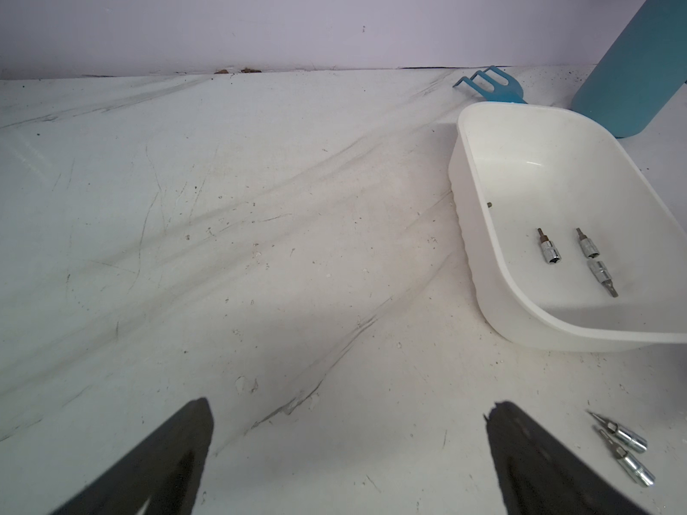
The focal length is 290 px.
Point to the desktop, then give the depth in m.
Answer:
(216,222), 0.292 m

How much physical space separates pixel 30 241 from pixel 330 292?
277mm

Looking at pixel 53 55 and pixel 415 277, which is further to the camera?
pixel 53 55

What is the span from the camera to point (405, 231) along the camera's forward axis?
0.29 meters

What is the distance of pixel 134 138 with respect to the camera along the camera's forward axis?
1.153 feet

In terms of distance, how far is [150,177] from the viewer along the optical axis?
0.32 m

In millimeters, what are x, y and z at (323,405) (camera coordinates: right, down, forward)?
(-14, 100, 211)

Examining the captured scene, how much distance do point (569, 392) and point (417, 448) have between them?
0.13m

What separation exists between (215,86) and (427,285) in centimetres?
39.1

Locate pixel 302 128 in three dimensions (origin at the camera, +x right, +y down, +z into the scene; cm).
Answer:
(-5.3, -15.7, 37.5)

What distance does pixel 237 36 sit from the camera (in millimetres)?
404

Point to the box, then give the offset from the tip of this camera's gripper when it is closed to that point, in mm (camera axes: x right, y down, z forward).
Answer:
[573, 339], offset (147, 1, 90)

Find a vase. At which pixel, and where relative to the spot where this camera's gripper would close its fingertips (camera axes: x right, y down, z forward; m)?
(653, 67), offset (0.364, -0.259, 0.229)

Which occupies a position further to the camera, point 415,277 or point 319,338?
point 415,277

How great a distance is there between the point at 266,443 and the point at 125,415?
3.89 inches

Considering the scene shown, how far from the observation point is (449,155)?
0.36 m

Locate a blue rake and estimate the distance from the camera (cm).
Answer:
[490,84], 42.7 cm

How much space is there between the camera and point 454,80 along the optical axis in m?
0.45

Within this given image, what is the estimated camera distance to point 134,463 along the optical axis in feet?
0.23

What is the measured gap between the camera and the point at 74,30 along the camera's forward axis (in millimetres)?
378

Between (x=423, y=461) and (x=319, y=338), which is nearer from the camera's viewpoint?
(x=423, y=461)
